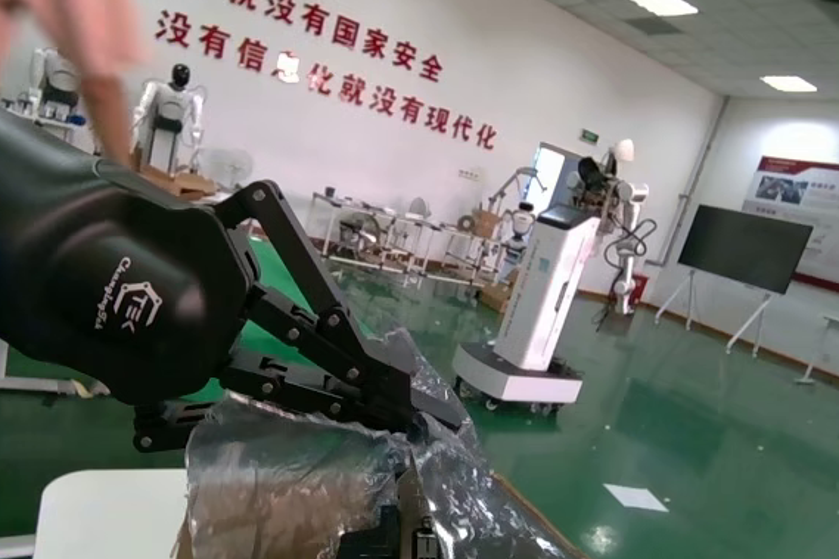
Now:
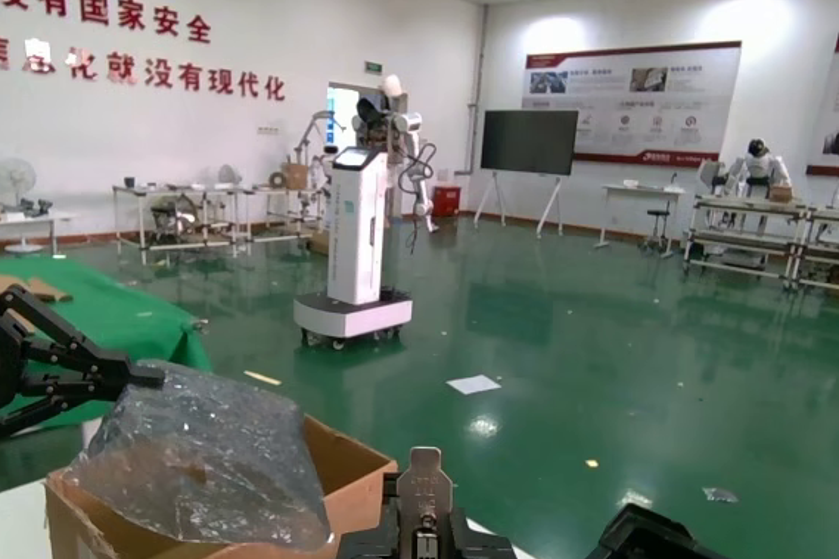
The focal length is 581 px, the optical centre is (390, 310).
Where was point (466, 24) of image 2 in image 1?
[700, 112]
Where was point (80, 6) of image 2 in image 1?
[334, 29]
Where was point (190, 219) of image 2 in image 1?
[372, 240]
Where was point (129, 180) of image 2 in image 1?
[329, 190]
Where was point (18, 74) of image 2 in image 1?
[266, 78]
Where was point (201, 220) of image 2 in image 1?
[382, 243]
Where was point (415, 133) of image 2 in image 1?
[637, 205]
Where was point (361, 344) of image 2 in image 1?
[514, 412]
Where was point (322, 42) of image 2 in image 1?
[546, 100]
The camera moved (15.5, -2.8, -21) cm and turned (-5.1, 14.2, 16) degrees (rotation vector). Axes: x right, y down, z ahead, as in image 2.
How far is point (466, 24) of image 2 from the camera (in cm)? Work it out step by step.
Same point in image 1: (700, 112)
Lens distortion: small
Without the rotation = (700, 112) rotated by (5.1, -14.2, -16) degrees = (475, 16)
Disparity in x = 475 - 466 = 9 px, too small to triangulate
Depth by eye ≈ 809.2 cm
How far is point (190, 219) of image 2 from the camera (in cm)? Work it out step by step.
Same point in image 1: (372, 240)
Lens distortion: small
Without the rotation = (372, 240) rotated by (5.1, -14.2, -16) degrees = (196, 212)
Disparity in y = 212 - 219 = -7 px, too small to triangulate
Depth by eye ≈ 605.0 cm
